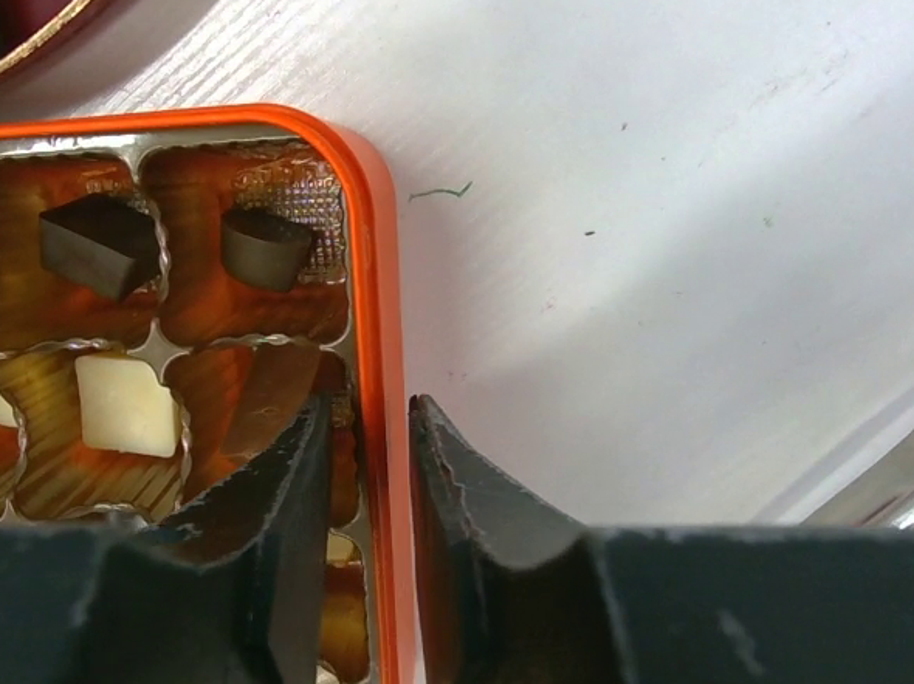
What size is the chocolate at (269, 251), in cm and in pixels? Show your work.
Real size ~ 2.1 cm
Edges: (222, 236), (306, 264)
Size in pixels = sqrt((306 - 222)**2 + (264 - 236)**2) = 89 px
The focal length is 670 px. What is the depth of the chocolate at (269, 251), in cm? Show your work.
Depth = focal length * real size / size in pixels = 670 * 2.1 / 89 = 15.8 cm
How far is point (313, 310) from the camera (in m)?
0.171
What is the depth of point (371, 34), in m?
0.171
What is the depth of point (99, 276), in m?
0.165
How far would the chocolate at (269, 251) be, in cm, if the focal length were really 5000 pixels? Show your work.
Depth = focal length * real size / size in pixels = 5000 * 2.1 / 89 = 118.0 cm
